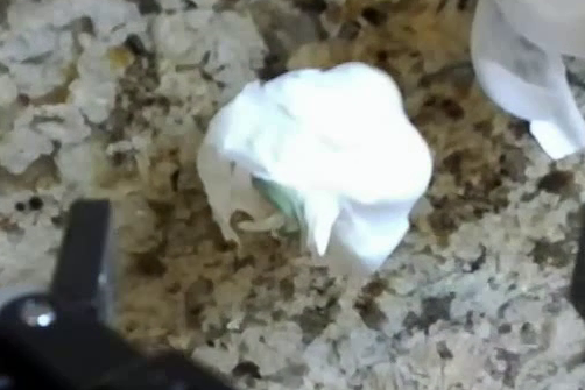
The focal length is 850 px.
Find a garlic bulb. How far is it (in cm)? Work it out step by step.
Location: (316, 157)
Endpoints: (209, 128), (426, 188)
Apparent size = √((426 − 209)² + (188 − 128)²) = 225 px
True size ≈ 5.0 cm
Depth = focal length × true size / apparent size = 850 × 5.0 / 225 = 18.9 cm
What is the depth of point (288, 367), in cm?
25.2
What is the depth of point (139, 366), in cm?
9.6
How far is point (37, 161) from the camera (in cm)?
21.8
